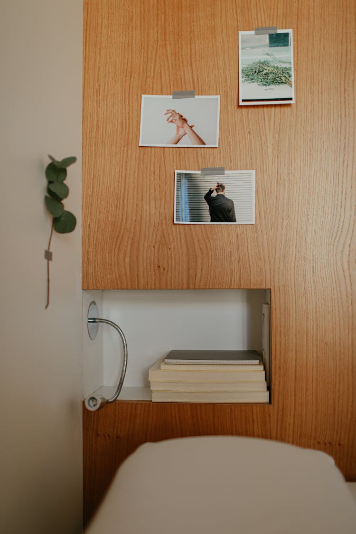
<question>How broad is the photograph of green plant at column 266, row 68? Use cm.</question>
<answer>I'd estimate 10.2 centimetres.</answer>
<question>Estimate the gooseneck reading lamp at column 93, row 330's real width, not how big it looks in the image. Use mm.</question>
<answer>79 millimetres or so.</answer>
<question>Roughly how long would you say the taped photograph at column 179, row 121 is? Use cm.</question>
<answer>Roughly 14.9 centimetres at its longest.</answer>
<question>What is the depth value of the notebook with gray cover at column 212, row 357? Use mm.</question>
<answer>Maybe 1205 millimetres.</answer>
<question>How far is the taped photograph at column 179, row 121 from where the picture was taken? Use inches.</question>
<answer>About 46.4 inches.</answer>
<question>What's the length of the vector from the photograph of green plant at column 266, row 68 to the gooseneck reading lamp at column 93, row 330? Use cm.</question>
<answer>Roughly 62.3 centimetres.</answer>
